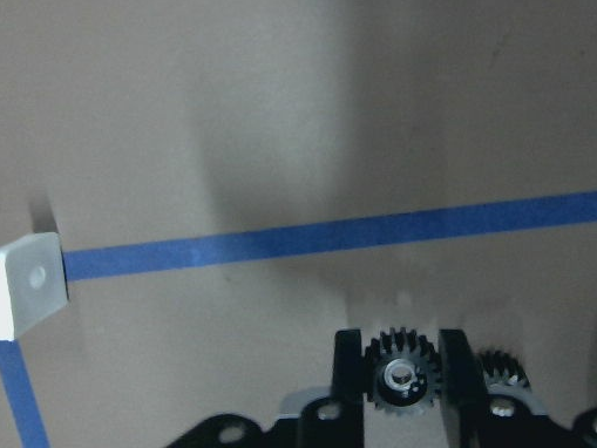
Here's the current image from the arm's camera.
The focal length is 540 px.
the gear near column 401, row 379 separation from fingertips (inches): 0.5
